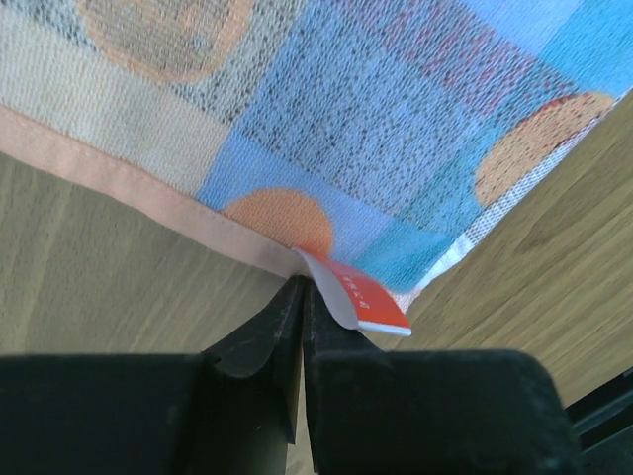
What's the camera's distance to the towel at (396, 119) in millimetres? Format: JSON
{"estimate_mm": 114}
Estimate depth: the point at (153, 199). Answer in millimetres. Format: JSON
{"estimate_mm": 126}
From the curled red label at (368, 300), how far is the point at (439, 201) in millimetres? Format: JSON
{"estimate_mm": 47}
From the camera, how far is the curled red label at (368, 300) in millimetres? Format: JSON
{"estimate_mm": 107}
If I'm looking through this camera, how far away is the point at (366, 142) in millimetres? Format: JSON
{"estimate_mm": 117}
Which one is closer up, the point at (439, 201) or the point at (507, 65)? Format: JSON
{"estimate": "point at (507, 65)"}
Check if the point at (105, 15) is closer to camera than the point at (174, 181). Format: JSON
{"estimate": true}
depth from camera for the point at (266, 136)
Answer in millimetres. Format: JSON
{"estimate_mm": 115}
